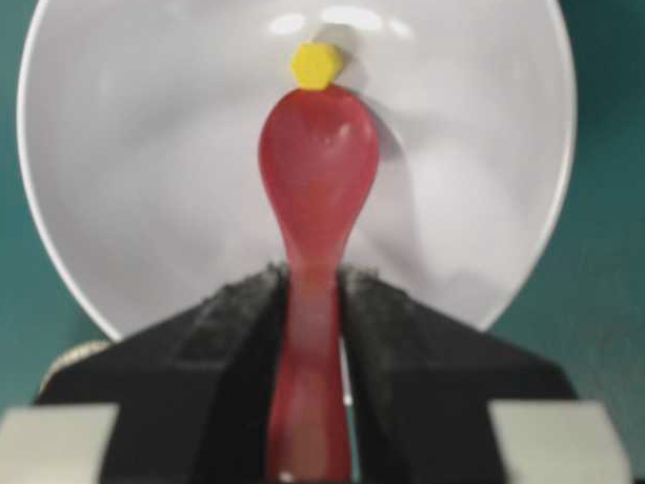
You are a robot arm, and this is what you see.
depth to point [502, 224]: 0.178 metres
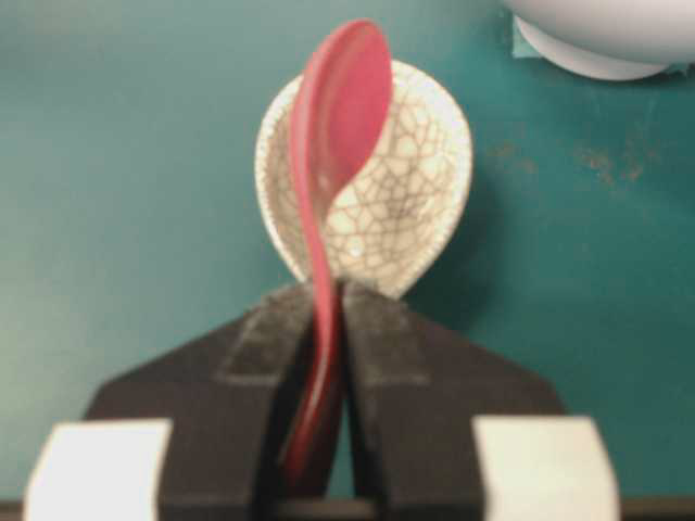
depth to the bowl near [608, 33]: 0.201 metres
